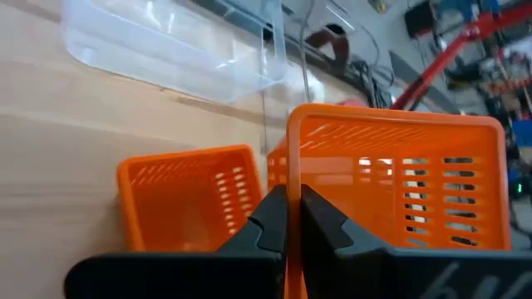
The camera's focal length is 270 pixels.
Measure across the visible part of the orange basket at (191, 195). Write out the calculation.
Physical size ≈ 11.2 cm
Edge pixels: (123, 210), (260, 194)
Size in the image = √((260 − 123)² + (210 − 194)²) = 138 px
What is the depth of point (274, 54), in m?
0.398
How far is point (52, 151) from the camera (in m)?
0.199
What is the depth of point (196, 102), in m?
0.301
